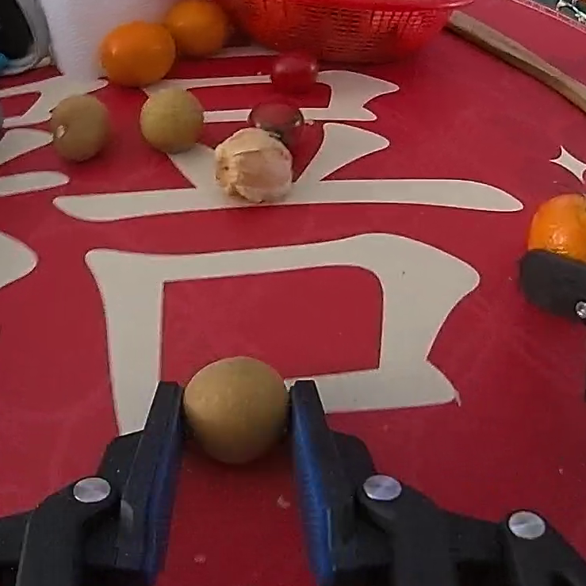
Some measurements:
**Is the width of the round tan-green longan at (235, 400) above 2 inches?**
No

**What is the distance between the camera and the cherry tomato at (296, 71) (inches)?**
Roughly 8.2 inches from the viewpoint.

